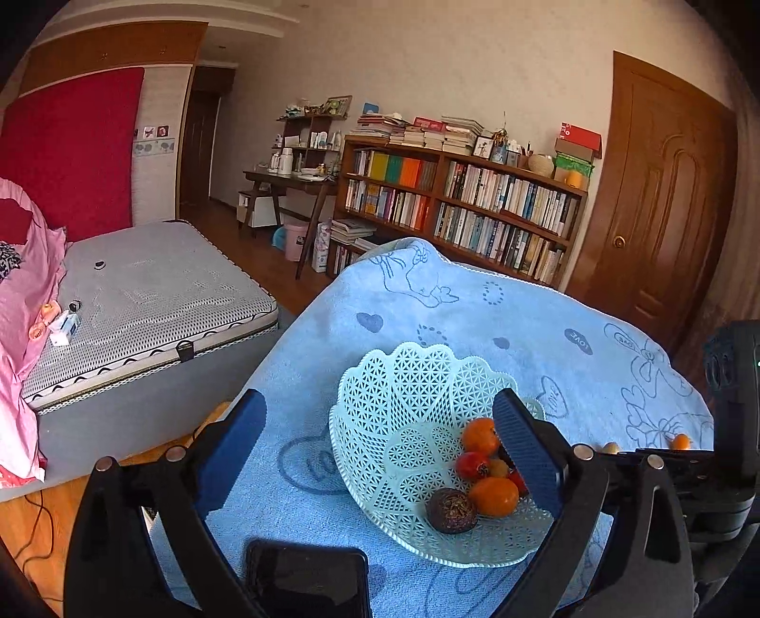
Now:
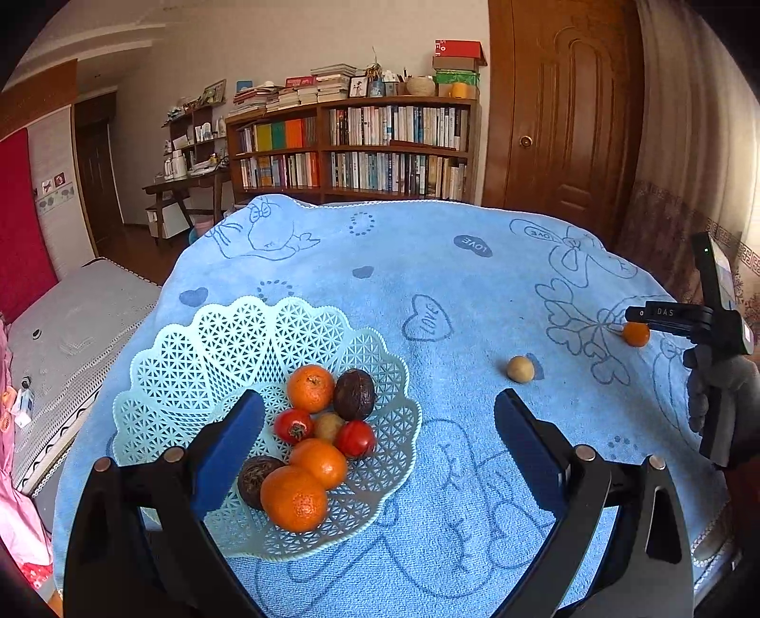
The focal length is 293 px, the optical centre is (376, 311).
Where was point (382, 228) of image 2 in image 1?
[510, 303]
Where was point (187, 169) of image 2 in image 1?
[293, 169]
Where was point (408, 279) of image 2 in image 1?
[536, 359]
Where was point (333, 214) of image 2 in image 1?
[468, 276]
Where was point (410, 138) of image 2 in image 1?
[519, 212]
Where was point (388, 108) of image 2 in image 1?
[506, 177]
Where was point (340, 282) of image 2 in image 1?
[483, 346]
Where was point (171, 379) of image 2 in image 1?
[363, 401]
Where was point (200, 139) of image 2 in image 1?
[313, 145]
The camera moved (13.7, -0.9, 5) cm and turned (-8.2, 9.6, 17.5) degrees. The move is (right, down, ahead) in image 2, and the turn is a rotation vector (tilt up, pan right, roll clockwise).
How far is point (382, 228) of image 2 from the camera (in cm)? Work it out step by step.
Same point in image 1: (510, 303)
Lens distortion: too large to triangulate
Depth: about 52.2 cm
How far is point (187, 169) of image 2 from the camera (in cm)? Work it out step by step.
Same point in image 1: (293, 169)
Lens distortion: too large to triangulate
Depth: about 194.3 cm
